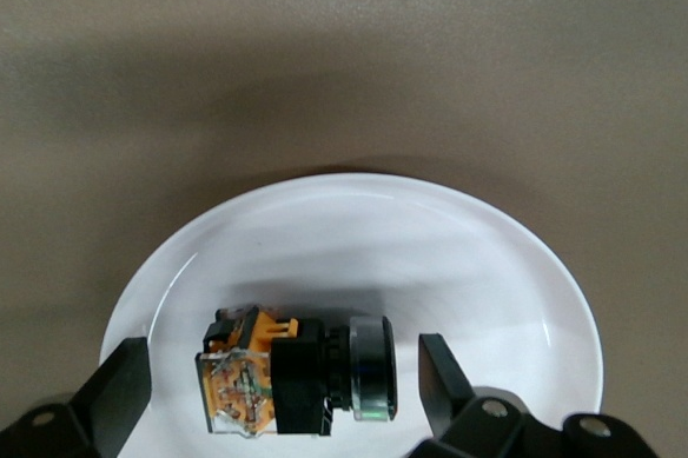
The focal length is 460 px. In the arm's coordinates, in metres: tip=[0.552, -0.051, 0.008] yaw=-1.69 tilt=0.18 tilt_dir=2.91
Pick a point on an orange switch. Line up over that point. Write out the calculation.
Orange switch: at (293, 373)
Going straight down, the gripper lands at: (283, 343)
Error right in the picture: about 0.004 m
Error up in the picture: about -0.003 m
Picture right, in the arm's axes = (cos(yaw), sin(yaw)) = (cos(-1.69), sin(-1.69)) = (-0.119, -0.993)
Picture up, in the arm's axes = (-sin(yaw), cos(yaw)) = (0.993, -0.119)
Move = error right * picture right + error up * picture up = 0.004 * (-0.119, -0.993) + (-0.003) * (0.993, -0.119) = (-0.003, -0.004) m
Goal = tip + move = (0.552, -0.051) + (-0.003, -0.004) = (0.549, -0.055) m
Length of the move = sqrt((-0.003)^2 + (-0.004)^2) = 0.005 m
Lined up before the move (within 0.02 m)? 0.005 < 0.02, so yes
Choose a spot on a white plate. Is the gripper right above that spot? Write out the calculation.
White plate: at (405, 234)
Going straight down, the gripper lands at: (283, 343)
Error right in the picture: about 0.045 m
Error up in the picture: about 0.037 m
Picture right, in the arm's axes = (cos(yaw), sin(yaw)) = (cos(-1.69), sin(-1.69)) = (-0.119, -0.993)
Picture up, in the arm's axes = (-sin(yaw), cos(yaw)) = (0.993, -0.119)
Move = error right * picture right + error up * picture up = 0.045 * (-0.119, -0.993) + 0.037 * (0.993, -0.119) = (0.031, -0.049) m
Goal = tip + move = (0.552, -0.051) + (0.031, -0.049) = (0.583, -0.100) m
Length of the move = sqrt(0.031^2 + (-0.049)^2) = 0.058 m
Lined up (within 0.02 m)? 0.058 >= 0.02, so no
